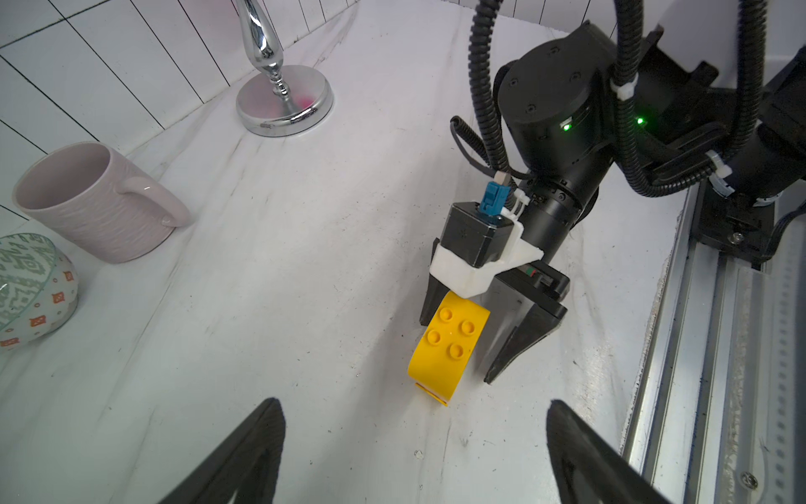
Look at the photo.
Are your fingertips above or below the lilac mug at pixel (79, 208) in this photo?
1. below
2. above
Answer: 1
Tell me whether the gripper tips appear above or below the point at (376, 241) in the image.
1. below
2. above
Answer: 1
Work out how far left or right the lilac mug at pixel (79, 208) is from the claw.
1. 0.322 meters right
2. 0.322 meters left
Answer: 2
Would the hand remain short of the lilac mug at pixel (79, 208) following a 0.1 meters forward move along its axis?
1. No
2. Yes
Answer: 2
